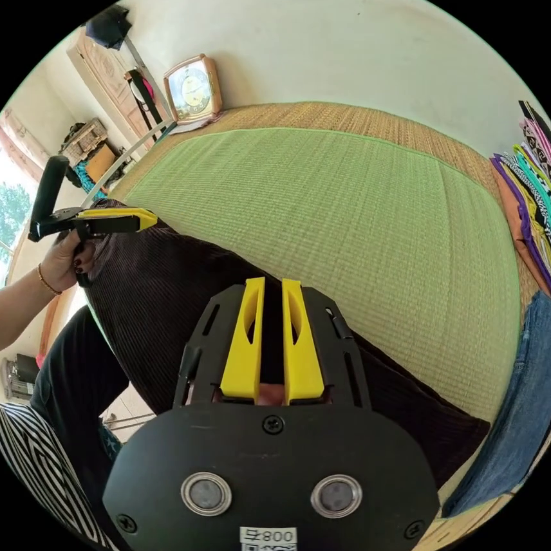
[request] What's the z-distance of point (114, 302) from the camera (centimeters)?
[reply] 29 cm
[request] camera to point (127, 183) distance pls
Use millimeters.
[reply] 603 mm
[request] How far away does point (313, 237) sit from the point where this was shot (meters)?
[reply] 0.28 m
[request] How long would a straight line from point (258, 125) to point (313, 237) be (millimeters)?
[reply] 520 mm
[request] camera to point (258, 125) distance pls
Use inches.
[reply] 20 in
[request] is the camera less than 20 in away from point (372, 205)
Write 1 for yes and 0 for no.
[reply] 1
